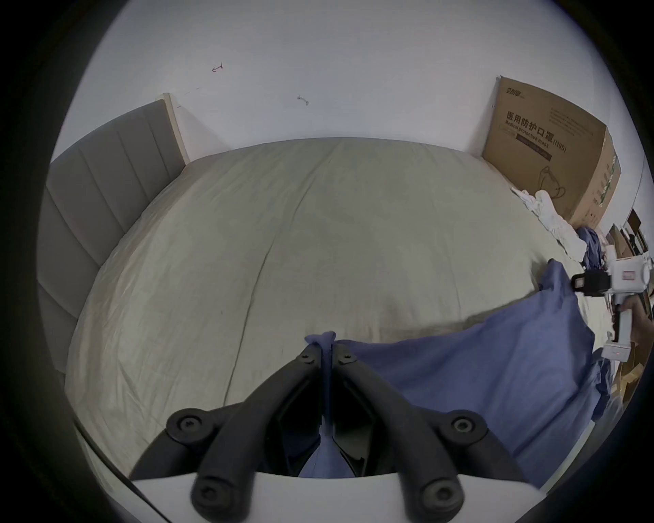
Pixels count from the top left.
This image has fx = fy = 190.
In terms of depth, which comes first from the camera: the spot at pixel <286, 204> or the spot at pixel <265, 378>?

the spot at pixel <265, 378>

Measure the spot at pixel <195, 225> to the spot at pixel <265, 378>, straight line. I need it in inches.

13.2 inches

So how far away from us is the spot at pixel <195, 225> in this picture in inches?

13.4 inches

Work out how far the spot at pixel <461, 284> is from the camera's viewpoint. I need it in inches.

9.4 inches

Compute the depth of the spot at pixel <224, 369> in camera coordinates. I need it in inches.

6.9 inches

